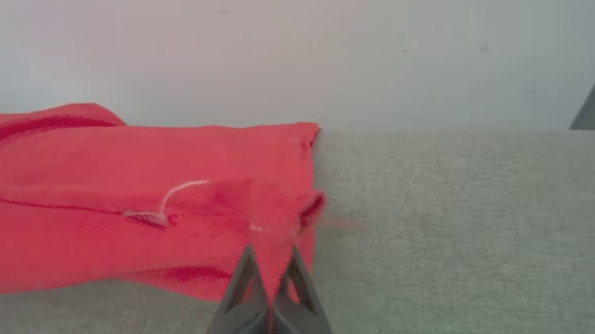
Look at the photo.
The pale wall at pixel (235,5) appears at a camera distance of fourteen inches.
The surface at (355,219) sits eight inches from the camera.
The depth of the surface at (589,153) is nine inches.
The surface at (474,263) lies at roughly seven inches from the camera.
